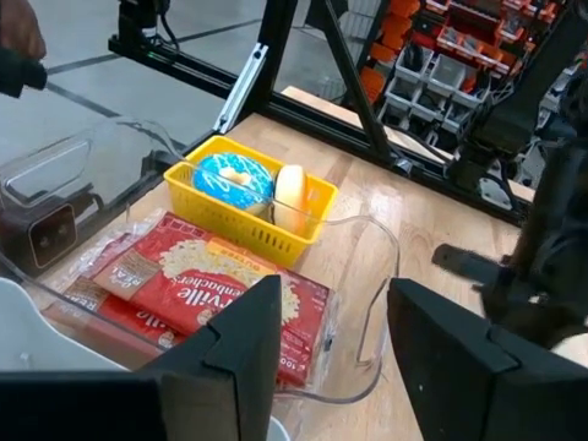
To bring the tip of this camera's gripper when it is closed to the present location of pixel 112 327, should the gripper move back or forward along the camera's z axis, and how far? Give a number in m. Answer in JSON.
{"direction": "forward", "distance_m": 0.145}

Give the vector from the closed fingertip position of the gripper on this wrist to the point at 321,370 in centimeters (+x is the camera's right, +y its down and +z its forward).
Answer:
(0.9, 9.0, 17.6)

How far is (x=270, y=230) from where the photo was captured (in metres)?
0.356

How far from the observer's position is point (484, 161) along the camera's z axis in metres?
0.597

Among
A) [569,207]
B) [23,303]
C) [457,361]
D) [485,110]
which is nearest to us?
[457,361]

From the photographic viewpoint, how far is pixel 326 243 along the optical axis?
448 millimetres

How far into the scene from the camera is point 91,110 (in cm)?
202.7

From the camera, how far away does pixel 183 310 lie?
0.877ft

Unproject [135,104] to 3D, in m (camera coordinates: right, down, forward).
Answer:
(-0.883, -0.644, 2.195)

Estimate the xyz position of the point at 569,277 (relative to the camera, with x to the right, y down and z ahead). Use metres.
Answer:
(0.203, 0.042, 0.289)

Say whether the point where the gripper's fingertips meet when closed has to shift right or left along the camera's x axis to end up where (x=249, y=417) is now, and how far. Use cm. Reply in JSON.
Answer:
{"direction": "left", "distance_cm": 1.8}

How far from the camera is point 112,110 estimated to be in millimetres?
2083

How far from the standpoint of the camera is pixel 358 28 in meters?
2.370

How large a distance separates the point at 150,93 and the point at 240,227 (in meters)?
2.268

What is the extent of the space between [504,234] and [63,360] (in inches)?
22.67

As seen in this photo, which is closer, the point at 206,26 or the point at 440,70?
the point at 440,70

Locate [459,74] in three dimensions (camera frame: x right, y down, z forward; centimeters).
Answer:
(84.0, -74.1, 199.2)

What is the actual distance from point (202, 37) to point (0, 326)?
3.422 m

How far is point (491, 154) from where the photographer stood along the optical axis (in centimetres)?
59.1

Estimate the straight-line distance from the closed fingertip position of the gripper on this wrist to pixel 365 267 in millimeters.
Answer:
335

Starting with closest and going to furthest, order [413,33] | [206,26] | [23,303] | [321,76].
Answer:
[23,303]
[413,33]
[321,76]
[206,26]

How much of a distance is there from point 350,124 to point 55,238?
0.510 metres

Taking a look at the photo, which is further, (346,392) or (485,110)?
(485,110)

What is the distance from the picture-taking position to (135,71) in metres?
2.520

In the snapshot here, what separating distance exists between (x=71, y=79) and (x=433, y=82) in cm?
198.4

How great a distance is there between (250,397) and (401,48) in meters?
2.309

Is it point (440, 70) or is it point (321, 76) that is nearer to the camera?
point (440, 70)
